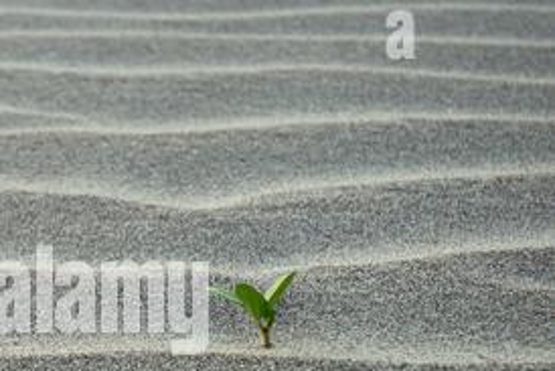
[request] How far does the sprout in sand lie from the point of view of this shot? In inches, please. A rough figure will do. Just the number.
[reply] 46
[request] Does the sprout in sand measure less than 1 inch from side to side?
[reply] No
